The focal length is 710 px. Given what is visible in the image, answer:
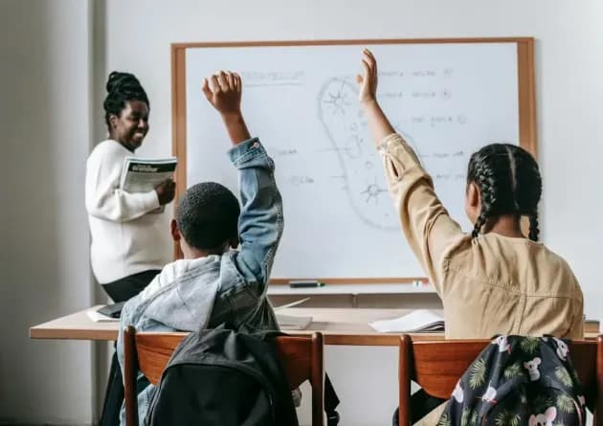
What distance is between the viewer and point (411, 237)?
4.91 ft

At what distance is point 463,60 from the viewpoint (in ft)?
10.5

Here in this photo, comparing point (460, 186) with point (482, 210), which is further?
point (460, 186)

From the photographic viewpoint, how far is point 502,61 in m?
3.21

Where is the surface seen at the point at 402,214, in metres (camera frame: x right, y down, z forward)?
(0.21, 0.00, 1.49)

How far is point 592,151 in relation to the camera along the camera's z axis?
3217 millimetres

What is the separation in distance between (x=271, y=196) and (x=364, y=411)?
2.13m

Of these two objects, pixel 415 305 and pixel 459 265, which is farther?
pixel 415 305

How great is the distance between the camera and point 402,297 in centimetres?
325

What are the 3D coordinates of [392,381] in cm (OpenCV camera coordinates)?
(43, 79, 335)

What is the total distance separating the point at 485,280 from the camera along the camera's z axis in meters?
1.38

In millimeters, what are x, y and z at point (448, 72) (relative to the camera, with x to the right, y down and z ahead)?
(664, -635, 3215)

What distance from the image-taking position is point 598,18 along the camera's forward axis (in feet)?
10.6

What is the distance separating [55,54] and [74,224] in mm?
785

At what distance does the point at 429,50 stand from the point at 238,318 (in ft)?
6.81

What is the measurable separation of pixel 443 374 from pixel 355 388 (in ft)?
6.96

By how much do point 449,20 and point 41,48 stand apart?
1.87 meters

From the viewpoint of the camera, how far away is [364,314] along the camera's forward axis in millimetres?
2227

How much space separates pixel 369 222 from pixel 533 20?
3.86 ft

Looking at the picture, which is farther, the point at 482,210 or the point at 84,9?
the point at 84,9

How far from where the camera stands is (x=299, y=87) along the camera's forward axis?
3.24 m
